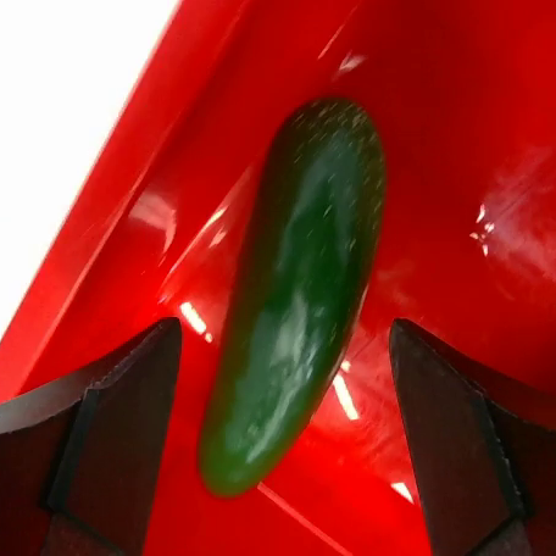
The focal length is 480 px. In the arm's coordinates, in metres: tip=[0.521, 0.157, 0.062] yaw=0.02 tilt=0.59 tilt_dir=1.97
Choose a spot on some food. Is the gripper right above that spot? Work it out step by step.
Food: pixel (302, 301)
Going straight down, the gripper lands at: (286, 325)
Offset right in the image ≈ 0.005 m
Offset up in the image ≈ 0.009 m
Image right, in the arm's axes = (cos(yaw), sin(yaw)) = (cos(0.02), sin(0.02)) = (1.000, 0.020)
Image up, in the arm's axes = (-sin(yaw), cos(yaw)) = (-0.020, 1.000)
Move = offset right × image right + offset up × image up = 0.005 × (1.000, 0.020) + 0.009 × (-0.020, 1.000) = (0.005, 0.009) m
New position = tip + move = (0.521, 0.157) + (0.005, 0.009) = (0.526, 0.166) m
Length of the move = √(0.005² + 0.009²) = 0.010 m
Lined up (within 0.02 m)? 0.010 < 0.02, so yes
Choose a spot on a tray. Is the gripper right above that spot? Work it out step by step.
Tray: pixel (479, 93)
Going straight down, the gripper lands at: (286, 325)
Offset right in the image ≈ 0.054 m
Offset up in the image ≈ 0.071 m
Image right, in the arm's axes = (cos(yaw), sin(yaw)) = (cos(0.02), sin(0.02)) = (1.000, 0.020)
Image up, in the arm's axes = (-sin(yaw), cos(yaw)) = (-0.020, 1.000)
Move = offset right × image right + offset up × image up = 0.054 × (1.000, 0.020) + 0.071 × (-0.020, 1.000) = (0.053, 0.072) m
New position = tip + move = (0.521, 0.157) + (0.053, 0.072) = (0.574, 0.229) m
Length of the move = √(0.053² + 0.072²) = 0.089 m
Lined up (within 0.02 m)? 0.089 ≥ 0.02, so no
